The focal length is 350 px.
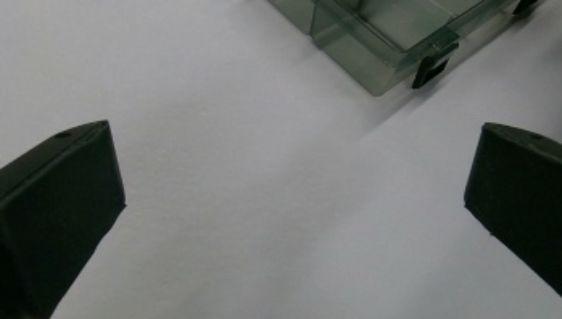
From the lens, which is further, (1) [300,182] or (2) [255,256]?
(1) [300,182]

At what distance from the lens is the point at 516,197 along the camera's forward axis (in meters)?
0.077

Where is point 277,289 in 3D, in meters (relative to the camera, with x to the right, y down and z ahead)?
(-0.002, 0.062, 0.165)

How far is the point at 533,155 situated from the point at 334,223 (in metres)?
0.118

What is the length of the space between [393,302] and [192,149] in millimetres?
131

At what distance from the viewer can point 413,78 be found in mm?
231

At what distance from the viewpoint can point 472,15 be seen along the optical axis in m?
0.211

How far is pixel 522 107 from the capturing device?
0.752 ft

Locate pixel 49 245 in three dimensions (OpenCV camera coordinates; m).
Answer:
(-0.043, 0.016, 0.064)

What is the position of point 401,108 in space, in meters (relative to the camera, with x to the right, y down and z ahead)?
(0.075, -0.032, 0.221)

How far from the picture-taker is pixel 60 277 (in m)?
0.066

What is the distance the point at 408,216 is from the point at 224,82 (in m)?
0.133

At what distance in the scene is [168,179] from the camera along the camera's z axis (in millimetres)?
186

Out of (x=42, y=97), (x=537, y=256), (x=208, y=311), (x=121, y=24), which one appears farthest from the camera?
(x=121, y=24)

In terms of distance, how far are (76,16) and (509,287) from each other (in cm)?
30.6

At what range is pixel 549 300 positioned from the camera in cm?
17.4

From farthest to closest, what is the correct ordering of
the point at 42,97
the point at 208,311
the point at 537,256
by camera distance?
1. the point at 42,97
2. the point at 208,311
3. the point at 537,256

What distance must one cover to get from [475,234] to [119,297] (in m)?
0.181

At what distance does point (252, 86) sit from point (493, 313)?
17.8 centimetres

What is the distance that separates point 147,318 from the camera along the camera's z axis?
0.504 feet

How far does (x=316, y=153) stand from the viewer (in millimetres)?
201

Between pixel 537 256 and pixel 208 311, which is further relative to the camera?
pixel 208 311

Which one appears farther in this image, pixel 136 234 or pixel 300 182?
pixel 300 182
